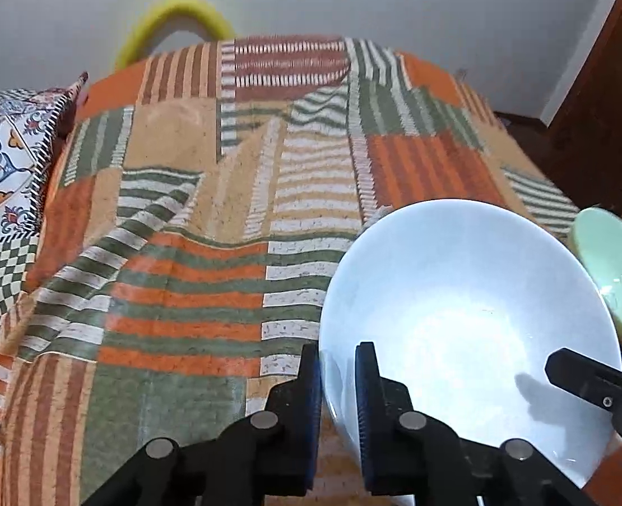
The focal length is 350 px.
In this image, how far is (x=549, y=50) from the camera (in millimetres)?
1358

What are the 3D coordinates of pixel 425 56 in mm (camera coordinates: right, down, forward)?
(498, -902, 1322)

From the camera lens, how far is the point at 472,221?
15.8 centimetres

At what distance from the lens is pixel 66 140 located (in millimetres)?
400

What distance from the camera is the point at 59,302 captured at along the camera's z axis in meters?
0.23

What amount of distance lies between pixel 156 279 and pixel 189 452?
19.3 cm

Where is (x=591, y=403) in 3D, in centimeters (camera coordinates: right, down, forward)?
(13.1, 7.1, 11.0)

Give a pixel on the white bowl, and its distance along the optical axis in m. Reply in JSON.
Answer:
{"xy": [463, 318], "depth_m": 0.165}

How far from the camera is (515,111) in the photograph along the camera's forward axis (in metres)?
1.74

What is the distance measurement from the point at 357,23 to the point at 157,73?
1.02 m

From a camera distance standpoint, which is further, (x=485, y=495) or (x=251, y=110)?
(x=251, y=110)

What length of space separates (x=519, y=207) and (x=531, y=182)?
4.49 inches

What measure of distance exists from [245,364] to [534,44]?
6.736 feet

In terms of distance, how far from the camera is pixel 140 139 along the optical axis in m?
0.38

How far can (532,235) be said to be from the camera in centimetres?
15.0

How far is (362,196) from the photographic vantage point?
12.45 inches

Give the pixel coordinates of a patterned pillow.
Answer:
(0,166)

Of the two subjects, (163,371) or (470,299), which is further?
(163,371)

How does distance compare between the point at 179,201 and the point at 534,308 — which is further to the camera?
the point at 179,201
